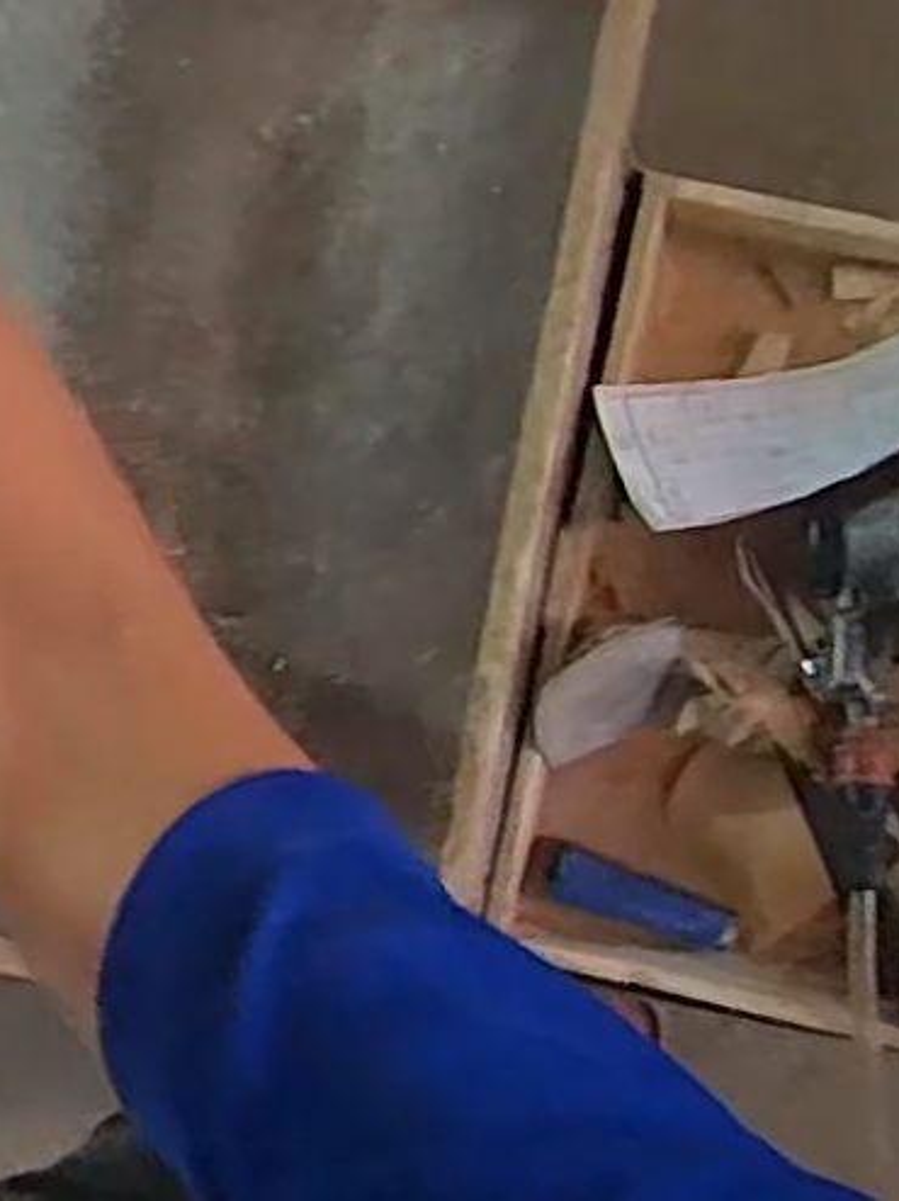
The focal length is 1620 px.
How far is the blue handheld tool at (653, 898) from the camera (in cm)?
81.0
